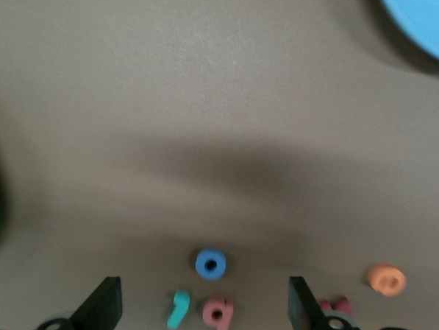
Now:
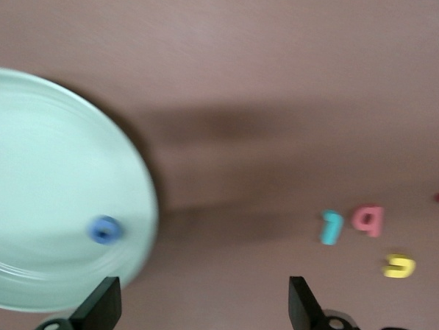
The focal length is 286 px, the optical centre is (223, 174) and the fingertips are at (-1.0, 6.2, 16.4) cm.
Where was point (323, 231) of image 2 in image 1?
[169, 315]
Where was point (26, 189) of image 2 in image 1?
out of view
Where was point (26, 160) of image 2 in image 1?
out of view
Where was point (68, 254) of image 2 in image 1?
out of view
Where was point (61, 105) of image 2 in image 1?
out of view
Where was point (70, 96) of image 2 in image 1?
out of view
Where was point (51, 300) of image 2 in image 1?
out of view
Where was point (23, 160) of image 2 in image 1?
out of view
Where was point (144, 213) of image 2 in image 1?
out of view
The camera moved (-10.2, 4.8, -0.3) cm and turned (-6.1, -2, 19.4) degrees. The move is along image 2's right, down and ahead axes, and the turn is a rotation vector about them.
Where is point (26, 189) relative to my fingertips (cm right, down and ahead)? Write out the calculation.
Same point in image 1: out of view, so can't triangulate
Estimated depth ≈ 22.6 cm
Right of the camera = (x − centre x) × depth / focal length = (26 − 223) × 22.6 / 286 = -15.6 cm
Down from the camera = (y − centre y) × depth / focal length = (189 − 174) × 22.6 / 286 = 1.2 cm
Offset = (right, down, depth) − fingertips = (-15.6, 1.2, 22.6) − (-1.0, 6.2, 16.4) = (-14.6, -5.0, 6.2) cm
Would closing now pinch that exact spot? no
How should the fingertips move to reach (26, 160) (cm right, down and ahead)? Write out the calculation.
Same point in image 1: out of view, so can't triangulate
Estimated depth ≈ 21.8 cm
Right of the camera ≈ -15.2 cm
Down from the camera ≈ -1.1 cm
Offset = (right, down, depth) − fingertips = (-15.2, -1.1, 21.8) − (-1.0, 6.2, 16.4) = (-14.2, -7.3, 5.4) cm
Would closing now pinch that exact spot? no
